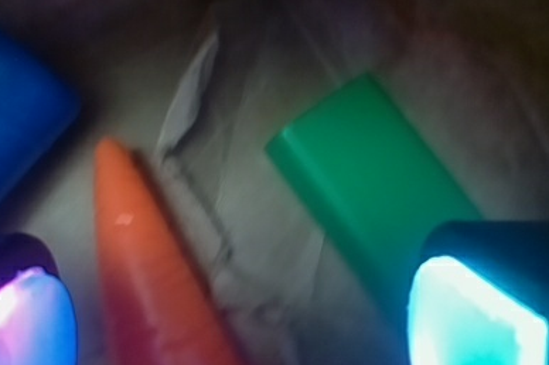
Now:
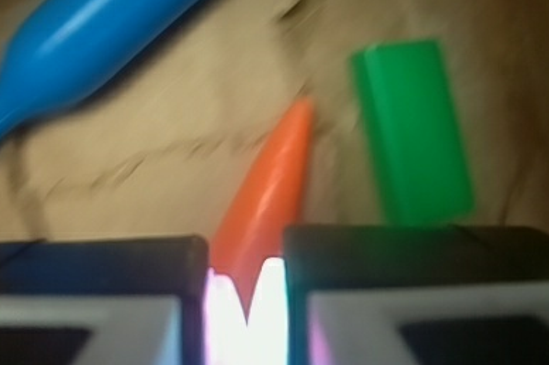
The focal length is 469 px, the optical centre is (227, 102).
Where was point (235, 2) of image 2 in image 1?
[111, 133]
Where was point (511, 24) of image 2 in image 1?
[499, 103]
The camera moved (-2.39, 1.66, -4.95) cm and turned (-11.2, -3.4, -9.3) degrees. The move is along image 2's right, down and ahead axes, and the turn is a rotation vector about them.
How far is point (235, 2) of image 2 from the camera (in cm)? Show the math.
Same point in image 1: (111, 133)
Lens distortion: small
Without the rotation = (111, 133) rotated by (11.2, 3.4, 9.3) degrees = (143, 25)
Parallax in x = 143 - 235 = -92 px
Pixels from centre = 143 - 227 = -84 px
Depth = (focal length × move right - pixels from centre × move ahead) / parallax = (469 × (-2.39) - (-84) × (-4.95)) / (-92) = (-1120.91 - 415.8) / (-92) = -1536.71 / (-92) = 16.7 cm
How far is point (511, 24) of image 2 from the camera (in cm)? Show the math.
Same point in image 1: (499, 103)
Lens distortion: too large to triangulate
Depth by eye ≈ 15.2 cm
